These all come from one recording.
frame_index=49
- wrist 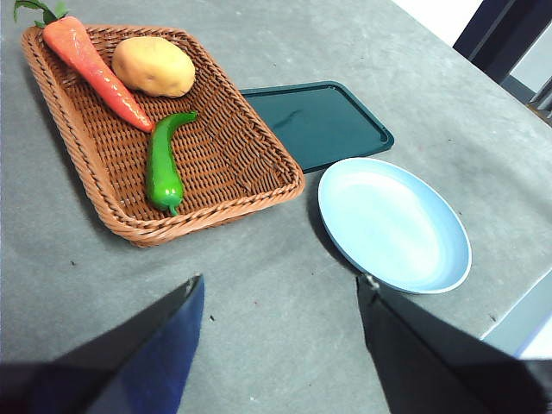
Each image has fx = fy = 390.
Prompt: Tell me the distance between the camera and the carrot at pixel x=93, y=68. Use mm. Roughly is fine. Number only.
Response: 396

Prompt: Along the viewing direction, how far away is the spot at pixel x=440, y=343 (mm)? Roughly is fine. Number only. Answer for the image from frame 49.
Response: 84

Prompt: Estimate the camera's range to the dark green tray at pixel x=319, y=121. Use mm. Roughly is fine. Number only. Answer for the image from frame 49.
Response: 578

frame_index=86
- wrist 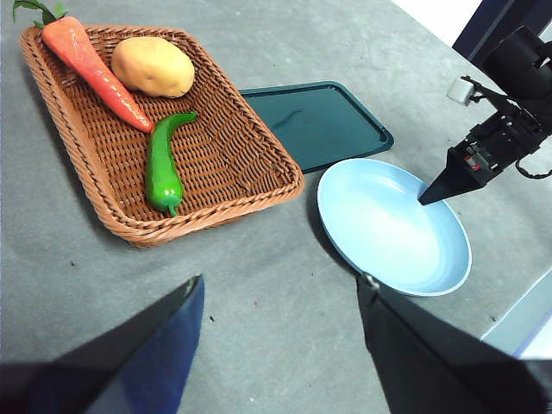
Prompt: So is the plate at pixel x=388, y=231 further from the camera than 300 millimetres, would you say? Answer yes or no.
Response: Yes

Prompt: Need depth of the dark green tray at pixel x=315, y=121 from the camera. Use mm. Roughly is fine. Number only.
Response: 574

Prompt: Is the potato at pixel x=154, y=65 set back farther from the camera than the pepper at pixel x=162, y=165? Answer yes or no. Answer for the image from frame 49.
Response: Yes

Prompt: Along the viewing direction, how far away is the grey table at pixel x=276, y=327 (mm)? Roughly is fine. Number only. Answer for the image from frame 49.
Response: 347

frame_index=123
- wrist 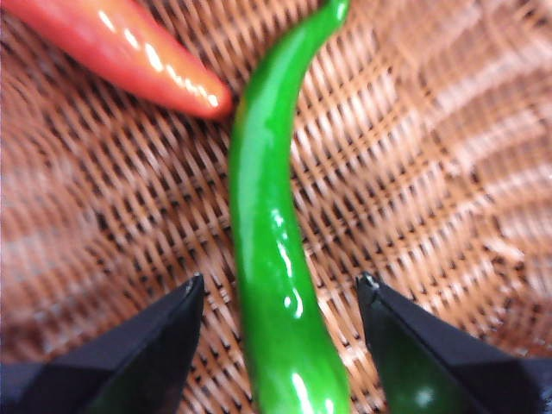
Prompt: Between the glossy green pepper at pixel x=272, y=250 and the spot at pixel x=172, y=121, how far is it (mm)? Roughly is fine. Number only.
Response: 68

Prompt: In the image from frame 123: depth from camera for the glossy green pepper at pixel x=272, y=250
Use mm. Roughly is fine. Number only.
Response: 128

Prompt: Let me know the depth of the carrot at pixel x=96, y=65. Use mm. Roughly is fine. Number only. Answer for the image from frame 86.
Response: 397

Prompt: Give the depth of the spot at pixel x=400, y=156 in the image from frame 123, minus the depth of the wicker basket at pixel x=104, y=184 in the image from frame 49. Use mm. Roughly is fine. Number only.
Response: -145

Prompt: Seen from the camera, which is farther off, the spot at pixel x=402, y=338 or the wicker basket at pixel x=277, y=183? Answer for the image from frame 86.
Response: wicker basket at pixel x=277, y=183

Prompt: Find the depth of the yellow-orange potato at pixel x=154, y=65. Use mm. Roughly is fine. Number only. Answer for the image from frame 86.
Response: 430

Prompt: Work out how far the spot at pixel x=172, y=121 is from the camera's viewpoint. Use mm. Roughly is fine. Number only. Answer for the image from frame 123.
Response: 155

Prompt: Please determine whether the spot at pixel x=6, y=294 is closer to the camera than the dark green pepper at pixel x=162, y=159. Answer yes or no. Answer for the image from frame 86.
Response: Yes

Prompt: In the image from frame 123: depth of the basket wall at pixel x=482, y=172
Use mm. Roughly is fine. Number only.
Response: 151

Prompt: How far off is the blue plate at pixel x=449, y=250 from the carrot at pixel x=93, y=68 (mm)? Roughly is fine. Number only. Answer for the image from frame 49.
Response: 451

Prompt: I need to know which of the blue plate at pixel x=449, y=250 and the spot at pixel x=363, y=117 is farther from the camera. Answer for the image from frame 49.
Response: spot at pixel x=363, y=117

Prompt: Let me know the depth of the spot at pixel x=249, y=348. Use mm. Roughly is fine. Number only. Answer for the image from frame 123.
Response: 129

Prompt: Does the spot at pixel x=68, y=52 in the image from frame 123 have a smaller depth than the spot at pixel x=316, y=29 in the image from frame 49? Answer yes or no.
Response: Yes

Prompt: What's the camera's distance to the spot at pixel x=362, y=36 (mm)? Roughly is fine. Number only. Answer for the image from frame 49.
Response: 850

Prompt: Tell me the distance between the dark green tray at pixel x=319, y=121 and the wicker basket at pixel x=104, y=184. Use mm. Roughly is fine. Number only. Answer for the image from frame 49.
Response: 351

